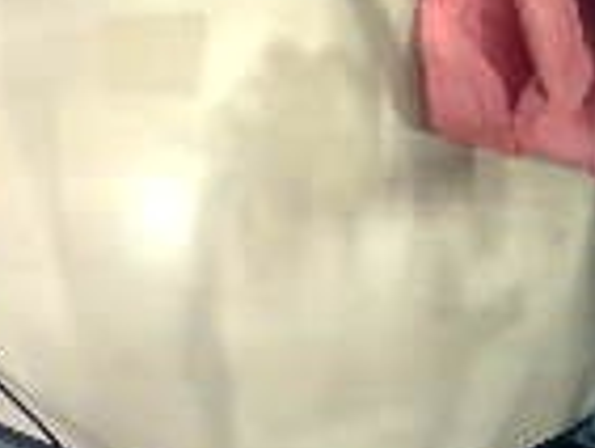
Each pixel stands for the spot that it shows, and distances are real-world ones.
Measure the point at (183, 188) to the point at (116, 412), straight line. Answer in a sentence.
The point at (183, 188) and the point at (116, 412) sit about 7.9 inches from each other.
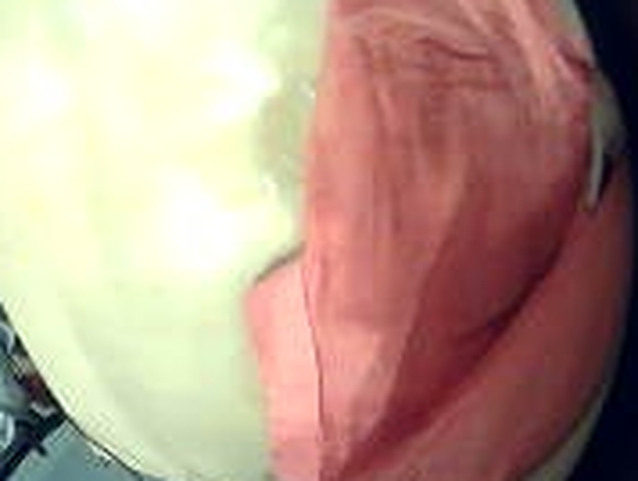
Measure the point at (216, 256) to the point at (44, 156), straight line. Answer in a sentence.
The point at (216, 256) and the point at (44, 156) sit about 5.6 inches from each other.
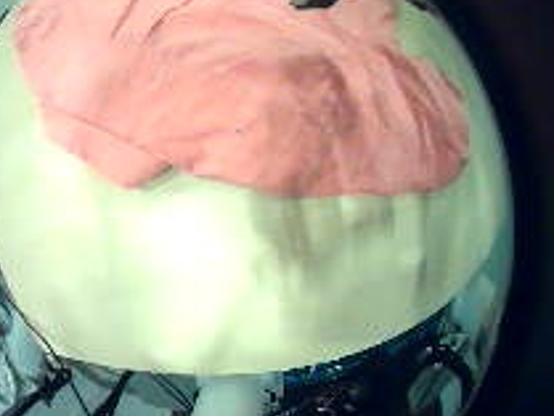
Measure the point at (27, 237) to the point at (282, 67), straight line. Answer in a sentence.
The point at (27, 237) and the point at (282, 67) sit about 15.3 inches from each other.
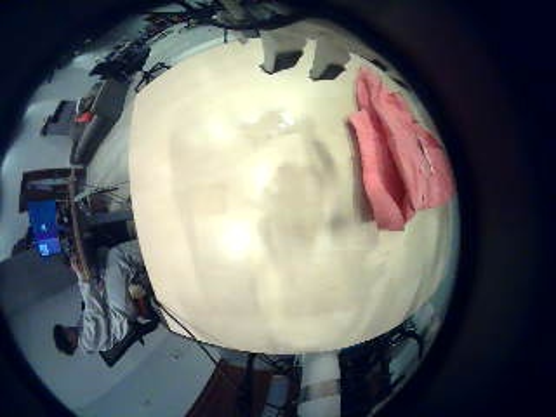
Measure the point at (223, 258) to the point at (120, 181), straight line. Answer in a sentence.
The point at (223, 258) and the point at (120, 181) sit about 81.3 inches from each other.
